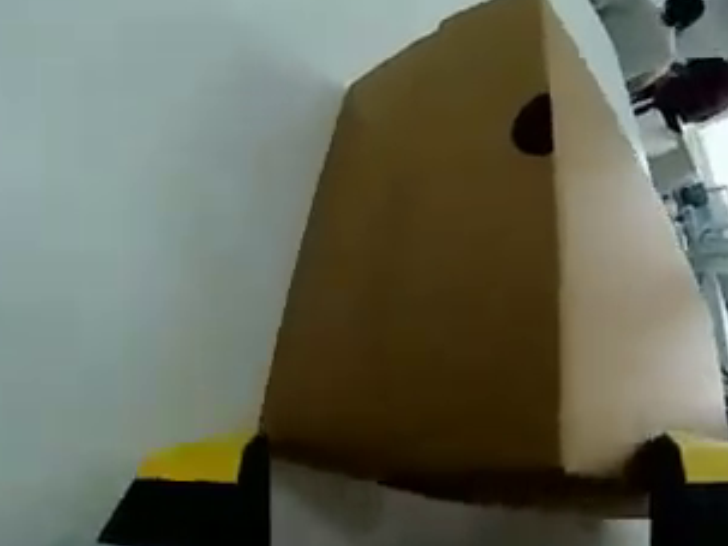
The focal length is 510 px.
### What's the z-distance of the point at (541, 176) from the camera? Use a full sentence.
The z-distance from the camera to the point at (541, 176) is 110 mm.

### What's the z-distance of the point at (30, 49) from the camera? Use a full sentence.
The z-distance from the camera to the point at (30, 49) is 110 mm.

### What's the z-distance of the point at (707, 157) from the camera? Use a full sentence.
The z-distance from the camera to the point at (707, 157) is 4278 mm.

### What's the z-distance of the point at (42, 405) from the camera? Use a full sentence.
The z-distance from the camera to the point at (42, 405) is 100 mm.

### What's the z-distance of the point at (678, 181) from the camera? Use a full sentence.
The z-distance from the camera to the point at (678, 181) is 3834 mm.

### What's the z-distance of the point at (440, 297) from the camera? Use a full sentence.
The z-distance from the camera to the point at (440, 297) is 116 mm.

